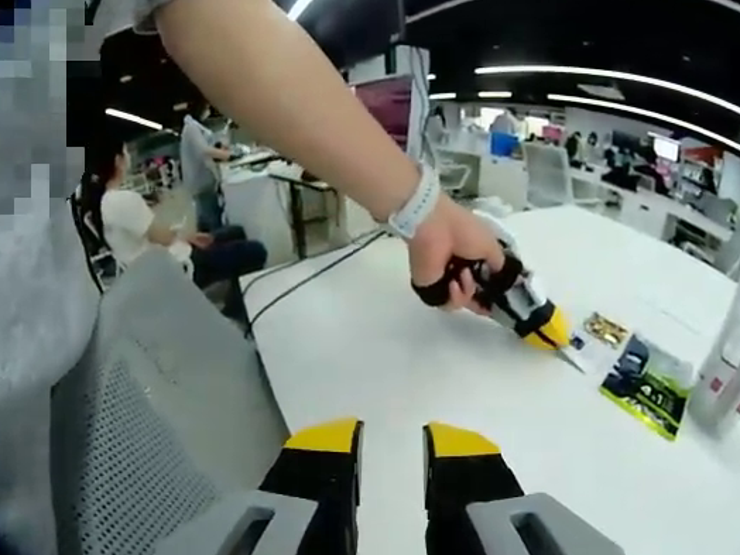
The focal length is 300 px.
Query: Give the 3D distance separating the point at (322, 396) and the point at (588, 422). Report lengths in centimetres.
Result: 25.8
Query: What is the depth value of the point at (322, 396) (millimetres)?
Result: 265
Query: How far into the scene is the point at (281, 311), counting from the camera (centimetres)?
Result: 39.5
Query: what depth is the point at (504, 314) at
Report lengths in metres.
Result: 0.297
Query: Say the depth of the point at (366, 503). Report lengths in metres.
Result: 0.168
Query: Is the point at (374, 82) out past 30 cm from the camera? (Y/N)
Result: Y.
